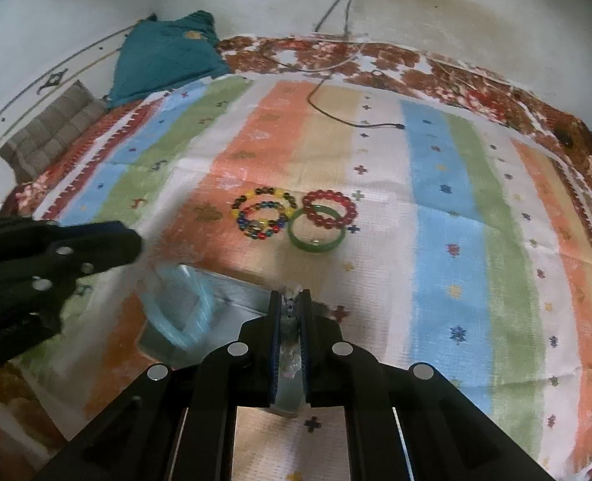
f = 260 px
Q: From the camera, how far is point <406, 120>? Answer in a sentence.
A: Point <406, 120> lies at roughly 48.1 centimetres from the camera.
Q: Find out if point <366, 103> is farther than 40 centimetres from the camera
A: yes
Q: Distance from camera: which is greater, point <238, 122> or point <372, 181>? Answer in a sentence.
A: Of point <238, 122> and point <372, 181>, the more distant from the viewpoint is point <238, 122>.
